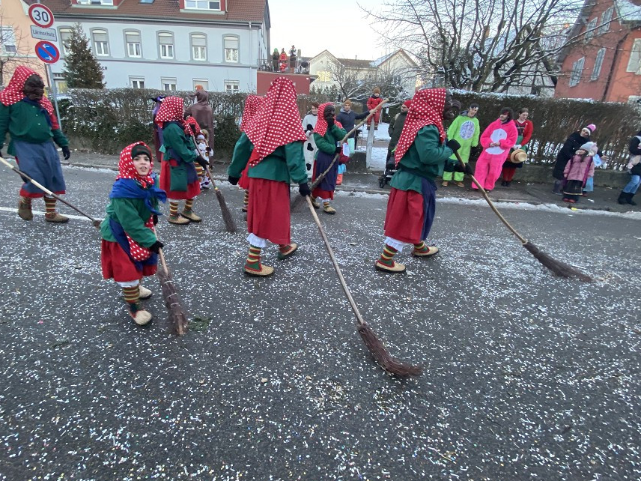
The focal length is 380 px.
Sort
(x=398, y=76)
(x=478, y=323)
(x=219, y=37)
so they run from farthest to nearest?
(x=219, y=37)
(x=398, y=76)
(x=478, y=323)

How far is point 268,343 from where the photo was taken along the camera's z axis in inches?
122

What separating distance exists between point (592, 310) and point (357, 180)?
593cm

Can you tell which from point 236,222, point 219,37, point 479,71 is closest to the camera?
point 236,222

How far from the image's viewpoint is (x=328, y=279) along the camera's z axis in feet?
14.0

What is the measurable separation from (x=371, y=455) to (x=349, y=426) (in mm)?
216

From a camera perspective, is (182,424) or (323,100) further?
(323,100)

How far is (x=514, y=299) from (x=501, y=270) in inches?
28.9

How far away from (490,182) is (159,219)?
7.36 metres

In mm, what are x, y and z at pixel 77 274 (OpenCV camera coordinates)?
(-2575, 357, 3858)

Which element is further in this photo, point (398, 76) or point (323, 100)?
point (398, 76)

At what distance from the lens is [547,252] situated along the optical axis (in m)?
5.70

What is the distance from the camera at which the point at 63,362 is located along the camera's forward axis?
2654mm

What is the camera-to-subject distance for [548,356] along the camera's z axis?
10.9 ft

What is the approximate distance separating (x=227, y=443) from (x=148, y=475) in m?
0.43

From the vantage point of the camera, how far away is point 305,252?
4959 mm

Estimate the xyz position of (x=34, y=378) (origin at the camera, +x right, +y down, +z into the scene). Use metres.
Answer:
(-1.96, 0.94, 2.49)

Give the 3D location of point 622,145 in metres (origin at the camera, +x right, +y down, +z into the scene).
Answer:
(7.29, -2.32, 9.84)

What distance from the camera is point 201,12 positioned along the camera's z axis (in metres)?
24.3

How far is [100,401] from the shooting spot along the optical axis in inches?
93.4

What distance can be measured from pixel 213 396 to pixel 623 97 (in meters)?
26.1

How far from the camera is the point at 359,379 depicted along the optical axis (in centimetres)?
281
